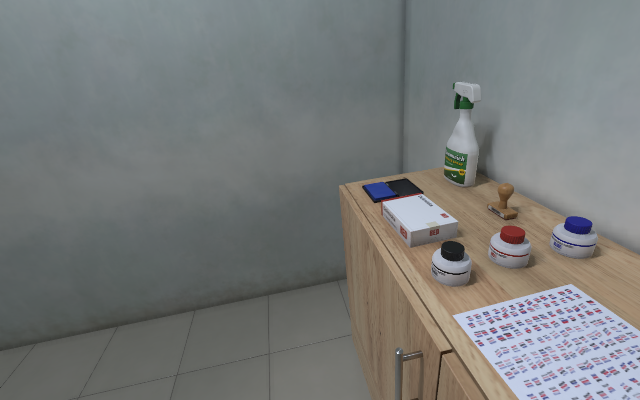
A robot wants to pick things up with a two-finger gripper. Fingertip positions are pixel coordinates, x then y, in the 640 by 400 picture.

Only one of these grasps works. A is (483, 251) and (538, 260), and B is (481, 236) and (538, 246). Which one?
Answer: B

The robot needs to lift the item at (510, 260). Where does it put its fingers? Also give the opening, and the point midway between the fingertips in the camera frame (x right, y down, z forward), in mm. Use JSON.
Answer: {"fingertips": [[483, 242], [537, 252]], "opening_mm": 81, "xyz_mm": [337, 84, 514]}

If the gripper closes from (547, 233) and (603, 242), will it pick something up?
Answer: Yes

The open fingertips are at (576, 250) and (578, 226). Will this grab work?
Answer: Yes

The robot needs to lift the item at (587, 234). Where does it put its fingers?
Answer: [[546, 231], [604, 242]]

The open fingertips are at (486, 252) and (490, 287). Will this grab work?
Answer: No

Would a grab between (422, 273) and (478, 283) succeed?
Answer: No

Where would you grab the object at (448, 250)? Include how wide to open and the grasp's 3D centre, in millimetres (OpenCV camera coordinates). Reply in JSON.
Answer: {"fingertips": [[425, 258], [478, 268]], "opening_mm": 82, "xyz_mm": [223, 108, 493]}

